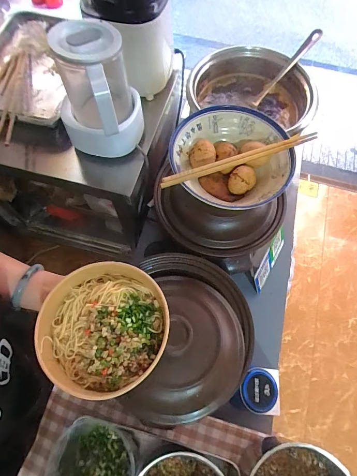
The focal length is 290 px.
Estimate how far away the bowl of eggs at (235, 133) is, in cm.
49.2
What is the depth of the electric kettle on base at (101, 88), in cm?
61.2
